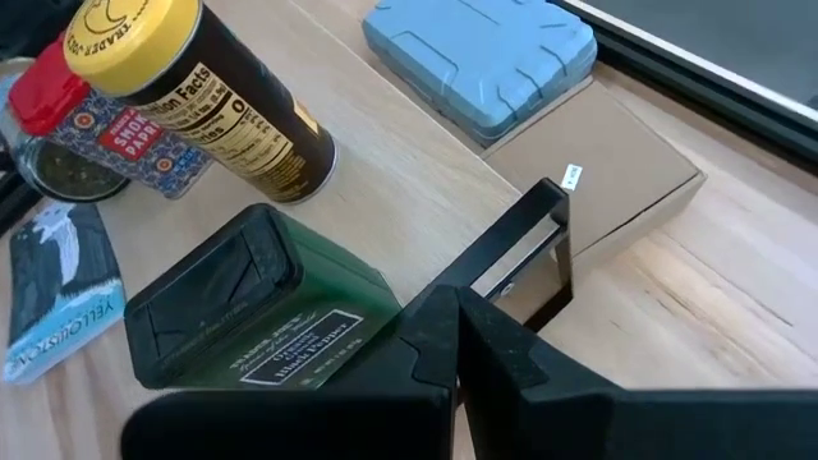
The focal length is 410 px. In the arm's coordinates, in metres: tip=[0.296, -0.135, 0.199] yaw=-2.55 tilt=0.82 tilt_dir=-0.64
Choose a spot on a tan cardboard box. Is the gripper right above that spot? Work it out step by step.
Tan cardboard box: pixel (637, 183)
Going straight down, the gripper lands at: (531, 370)
Gap right in the picture ≈ 0.081 m
Gap up in the picture ≈ 0.107 m
Picture right, in the arm's axes = (cos(yaw), sin(yaw)) = (cos(-2.55), sin(-2.55)) = (-0.830, -0.558)
Picture up, in the arm's axes = (-sin(yaw), cos(yaw)) = (0.558, -0.830)
Move = gap right × picture right + gap up × picture up = 0.081 × (-0.830, -0.558) + 0.107 × (0.558, -0.830) = (-0.008, -0.134) m
New position = tip + move = (0.296, -0.135) + (-0.008, -0.134) = (0.288, -0.269) m
Length of the move = √((-0.008)² + (-0.134)²) = 0.134 m
Lined up (within 0.02 m)? 0.134 ≥ 0.02, so no
